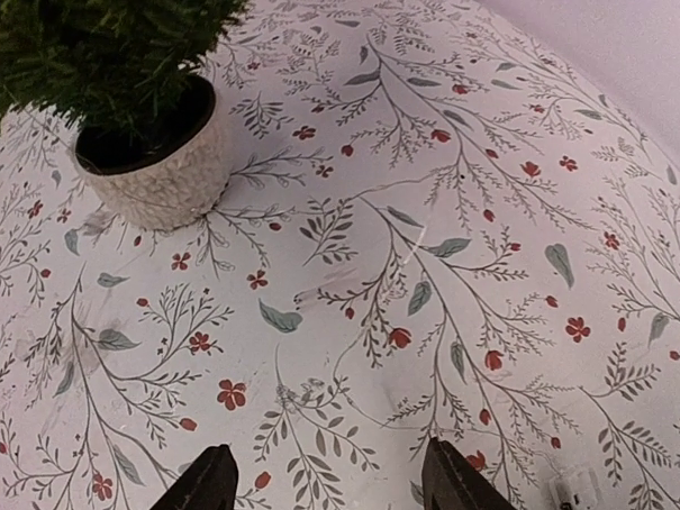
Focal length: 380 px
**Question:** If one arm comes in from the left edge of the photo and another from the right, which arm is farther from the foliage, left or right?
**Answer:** Right

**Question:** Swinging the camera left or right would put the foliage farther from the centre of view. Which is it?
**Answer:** Right

